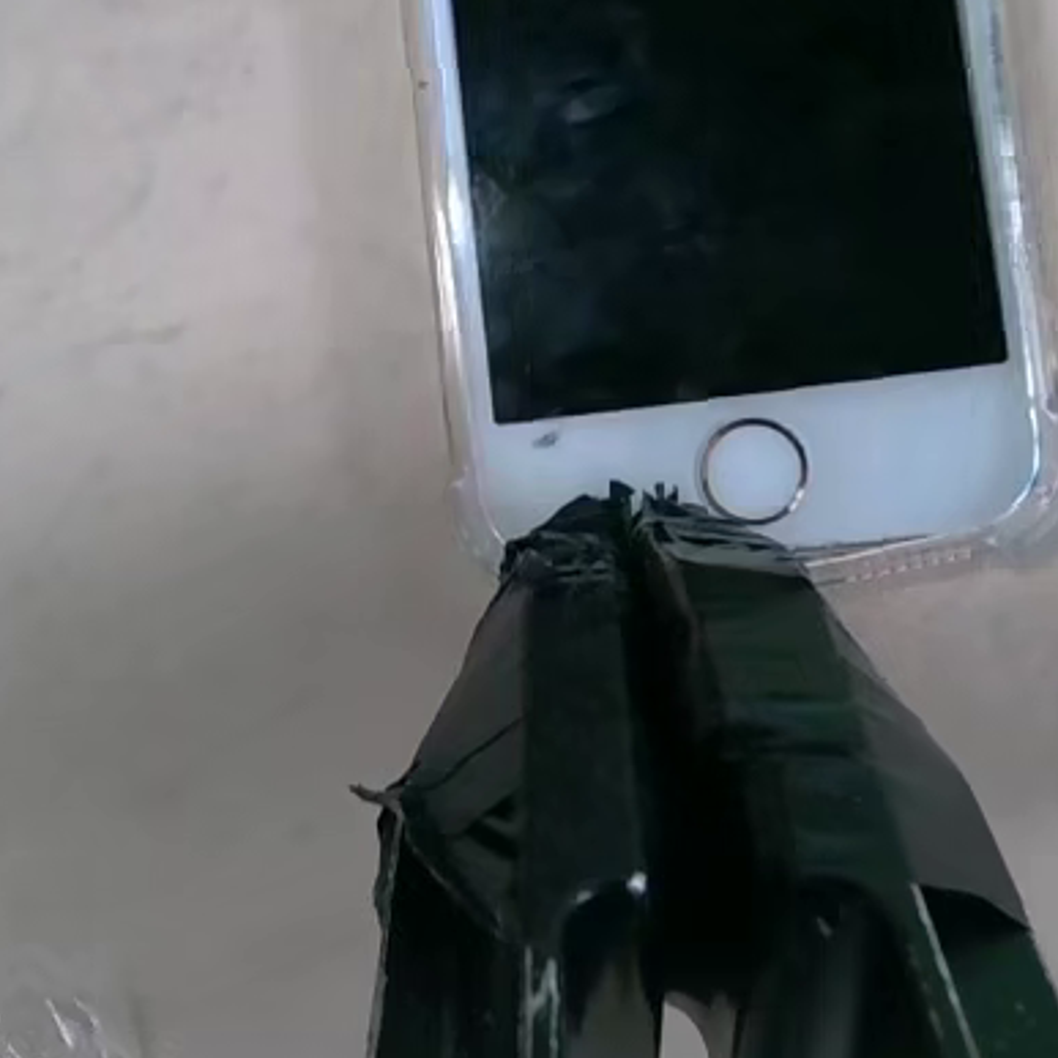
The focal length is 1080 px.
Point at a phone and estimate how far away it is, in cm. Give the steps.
Location: (725, 187)
Edges: (429, 205), (1016, 142)
Span in pixels = sqrt((1016 - 429)^2 + (205 - 142)^2) = 590 px
True span ≈ 5.7 cm
Depth = focal length * true span / span in pixels = 1080 * 5.7 / 590 = 10.4 cm
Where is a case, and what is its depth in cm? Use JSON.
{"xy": [1029, 523], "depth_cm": 10.3}
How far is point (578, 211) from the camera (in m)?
0.10
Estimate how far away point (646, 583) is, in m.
0.09
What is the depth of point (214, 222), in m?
0.11
